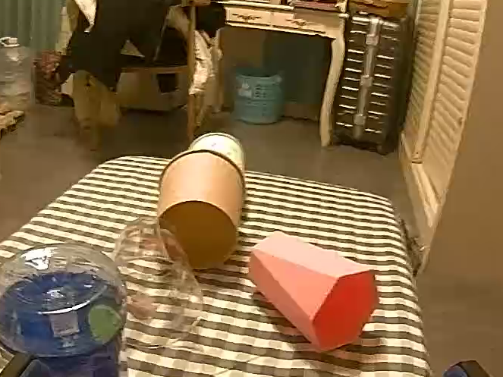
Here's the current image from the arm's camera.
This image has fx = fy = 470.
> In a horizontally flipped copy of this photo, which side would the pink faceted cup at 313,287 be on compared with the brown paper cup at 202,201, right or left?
left
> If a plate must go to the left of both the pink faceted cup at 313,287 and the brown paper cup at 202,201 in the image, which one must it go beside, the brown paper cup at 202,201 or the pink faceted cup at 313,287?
the brown paper cup
